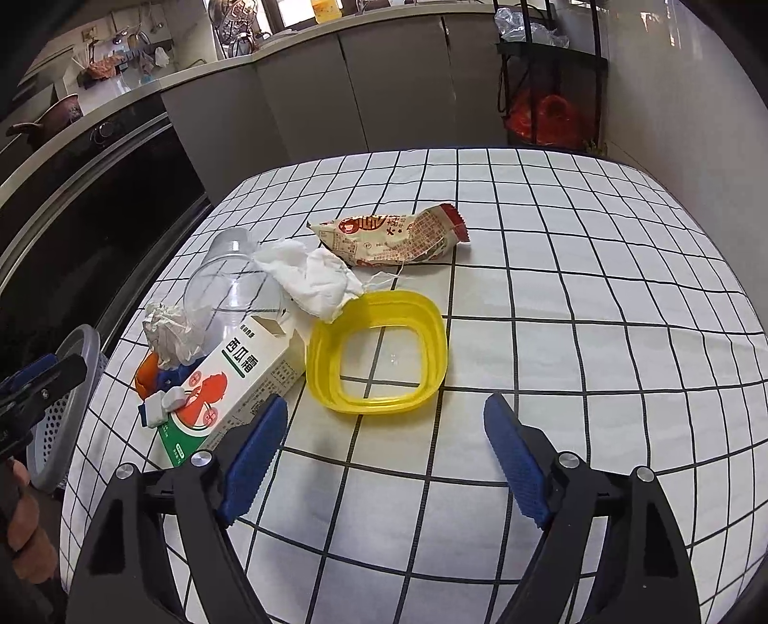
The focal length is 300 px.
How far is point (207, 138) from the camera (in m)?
0.64
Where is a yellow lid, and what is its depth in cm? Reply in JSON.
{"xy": [388, 308], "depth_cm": 17.8}
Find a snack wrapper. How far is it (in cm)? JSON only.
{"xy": [374, 239], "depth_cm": 22.2}
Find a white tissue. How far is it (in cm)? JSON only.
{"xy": [318, 280], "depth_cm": 15.6}
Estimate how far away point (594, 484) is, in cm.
5.7
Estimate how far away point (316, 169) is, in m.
0.37
